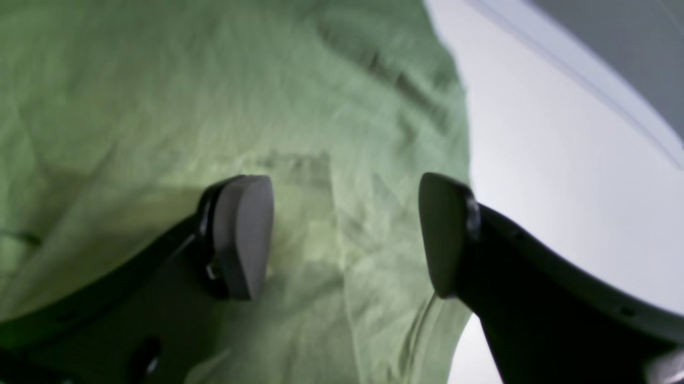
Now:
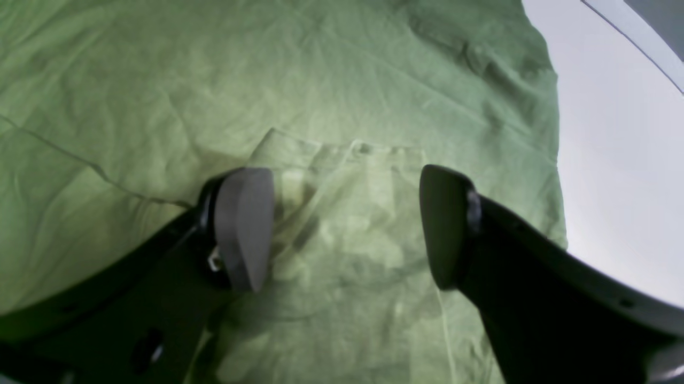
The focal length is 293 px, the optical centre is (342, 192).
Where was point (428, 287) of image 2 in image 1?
[340, 312]
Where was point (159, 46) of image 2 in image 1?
[2, 47]
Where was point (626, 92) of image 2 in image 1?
[533, 102]
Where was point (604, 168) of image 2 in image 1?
[517, 175]
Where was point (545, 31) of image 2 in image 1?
[455, 44]
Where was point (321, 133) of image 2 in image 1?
[214, 146]
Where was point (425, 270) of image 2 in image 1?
[336, 293]
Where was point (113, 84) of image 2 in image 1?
out of view
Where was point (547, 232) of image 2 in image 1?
hidden
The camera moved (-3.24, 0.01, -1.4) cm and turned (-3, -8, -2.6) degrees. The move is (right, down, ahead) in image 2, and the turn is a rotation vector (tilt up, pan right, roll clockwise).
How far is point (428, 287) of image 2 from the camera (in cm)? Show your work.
Match in image 1: (340, 312)
Lens distortion: small
Corrected for the turn = (340, 312) rotated by (3, 8, 2.6) degrees = (376, 296)
Disparity in x = 376 - 428 = -52 px
Pixels from centre = 376 - 342 = 34 px
Depth = (focal length * move right - pixels from centre * move ahead) / disparity = (293 * (-3.24) - 34 * (-1.4)) / (-52) = (-949.32 - (-47.6)) / (-52) = -901.72 / (-52) = 17.3 cm
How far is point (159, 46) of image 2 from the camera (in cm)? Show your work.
Match in image 1: (2, 47)
Lens distortion: too large to triangulate
Depth ~ 16.1 cm
